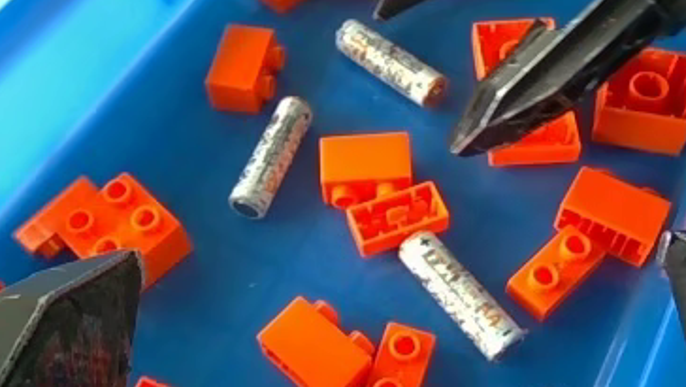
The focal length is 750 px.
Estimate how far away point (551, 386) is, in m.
0.22
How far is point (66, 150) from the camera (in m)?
0.28
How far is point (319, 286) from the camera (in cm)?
24.4
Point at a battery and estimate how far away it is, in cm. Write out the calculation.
Location: (368, 48)
Opposite edges: (338, 30), (442, 97)
Span in pixels = sqrt((442 - 338)^2 + (97 - 30)^2) = 124 px
True span: about 4.8 cm
Depth = focal length * true span / span in pixels = 750 * 4.8 / 124 = 29.0 cm
